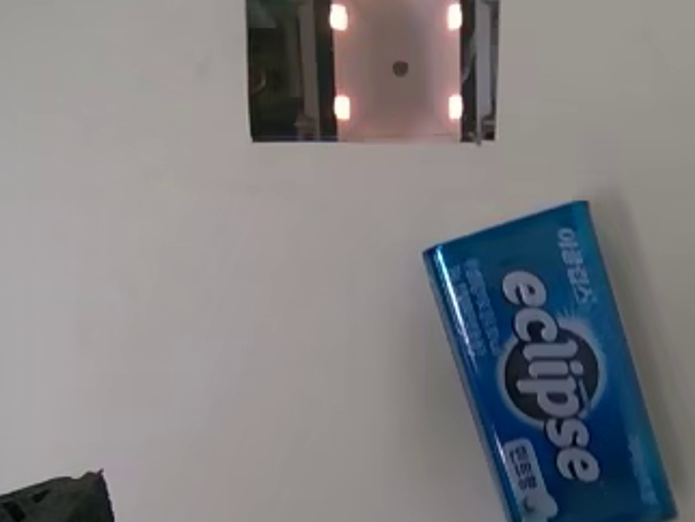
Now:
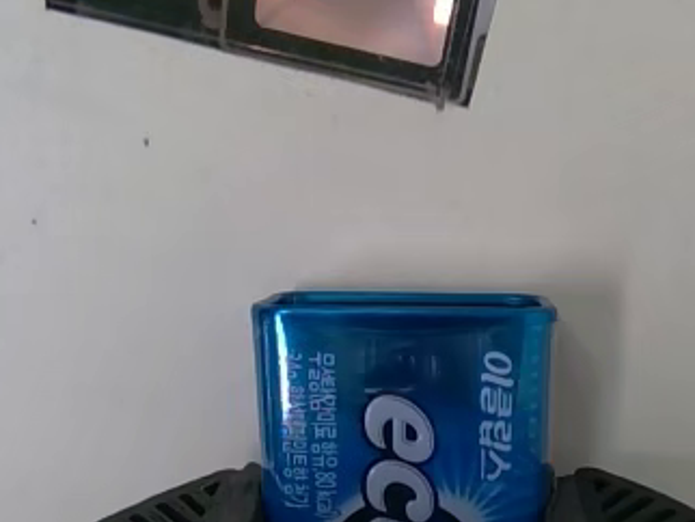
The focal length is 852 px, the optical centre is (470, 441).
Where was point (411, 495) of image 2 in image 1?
[542, 325]
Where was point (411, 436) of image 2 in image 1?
[531, 291]
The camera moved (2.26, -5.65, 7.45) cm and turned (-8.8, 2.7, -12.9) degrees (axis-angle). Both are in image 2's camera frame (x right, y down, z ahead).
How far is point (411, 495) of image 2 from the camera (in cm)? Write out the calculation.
Same point in image 1: (542, 325)
Lens distortion: small
With the camera's turn undone = (542, 325) rotated by (8.8, -2.7, 12.9) degrees = (543, 205)
Shift in y = 205 - 495 = -290 px
Pixels from centre = 205 - 441 = -236 px
Depth = (focal length * move down - pixels from centre * move ahead) / shift = (852 * (-5.65) - (-236) * 7.45) / (-290) = (-4813.8 - (-1758.2)) / (-290) = -3055.6 / (-290) = 10.5 cm
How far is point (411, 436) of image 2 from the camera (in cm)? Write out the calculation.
Same point in image 1: (531, 291)
Lens distortion: small
With the camera's turn undone = (531, 291) rotated by (8.8, -2.7, 12.9) degrees = (541, 167)
Shift in y = 167 - 436 = -269 px
Pixels from centre = 167 - 441 = -274 px
Depth = (focal length * move down - pixels from centre * move ahead) / shift = (852 * (-5.65) - (-274) * 7.45) / (-269) = (-4813.8 - (-2041.3)) / (-269) = -2772.5 / (-269) = 10.3 cm
